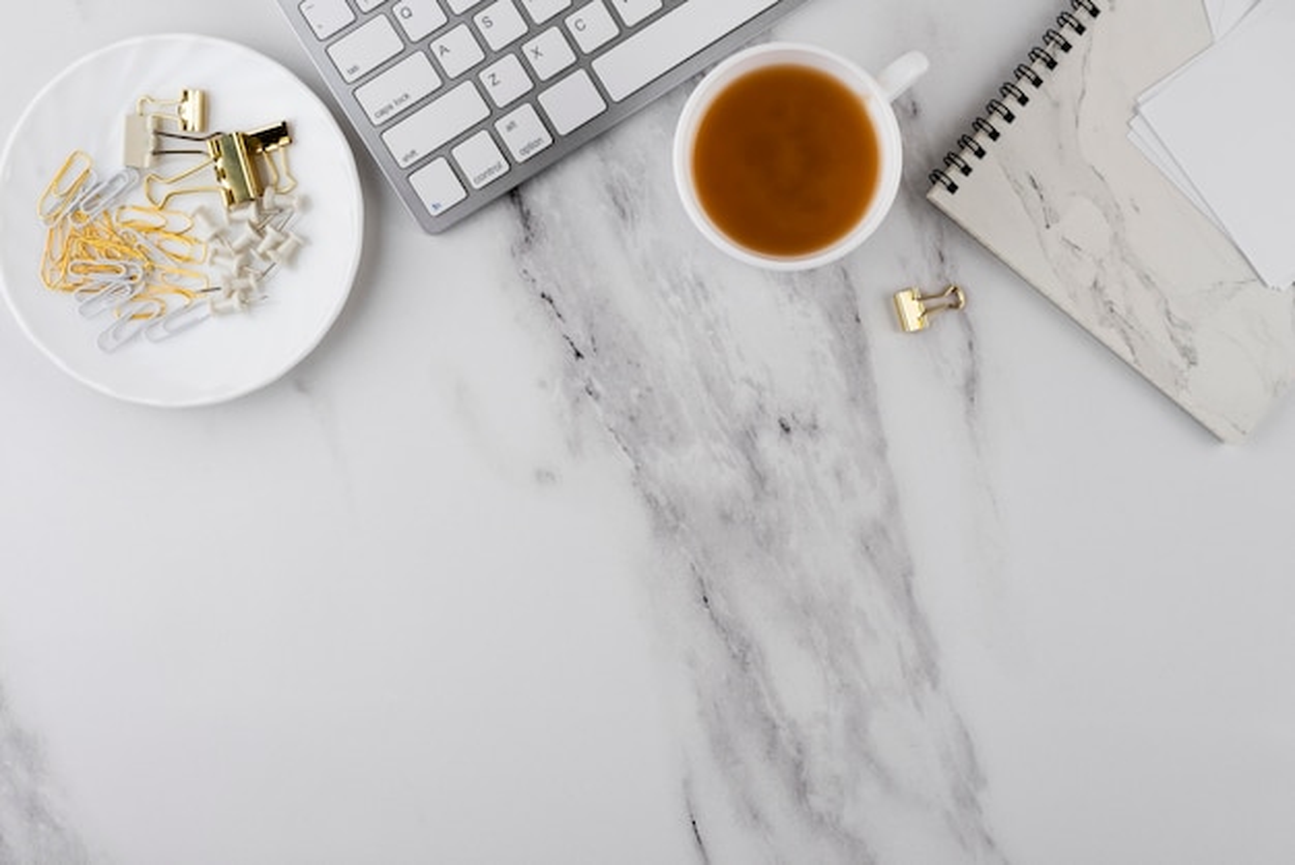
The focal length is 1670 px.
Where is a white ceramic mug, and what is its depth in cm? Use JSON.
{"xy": [871, 104], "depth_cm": 63.0}
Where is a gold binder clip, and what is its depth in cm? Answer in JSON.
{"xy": [224, 168], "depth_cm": 65.4}
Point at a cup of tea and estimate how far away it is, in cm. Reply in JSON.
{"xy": [791, 154], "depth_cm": 64.0}
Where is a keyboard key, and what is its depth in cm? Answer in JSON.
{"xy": [435, 125], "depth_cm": 65.8}
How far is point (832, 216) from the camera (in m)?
0.638
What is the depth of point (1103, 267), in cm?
66.6
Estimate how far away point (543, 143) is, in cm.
66.2
